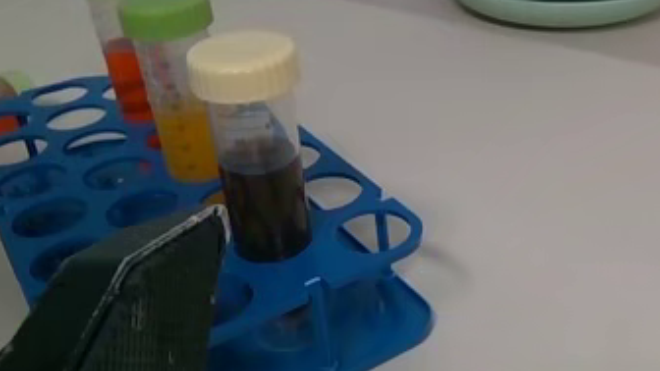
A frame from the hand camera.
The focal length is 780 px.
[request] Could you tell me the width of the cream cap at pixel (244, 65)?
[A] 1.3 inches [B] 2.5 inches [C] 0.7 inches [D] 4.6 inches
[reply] A
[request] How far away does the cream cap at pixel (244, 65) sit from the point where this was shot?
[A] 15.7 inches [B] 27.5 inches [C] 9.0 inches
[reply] C
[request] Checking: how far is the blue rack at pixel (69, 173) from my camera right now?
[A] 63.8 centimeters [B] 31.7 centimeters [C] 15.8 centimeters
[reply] B
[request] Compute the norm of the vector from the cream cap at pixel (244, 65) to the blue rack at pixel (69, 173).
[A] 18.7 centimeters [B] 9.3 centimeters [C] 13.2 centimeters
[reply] C
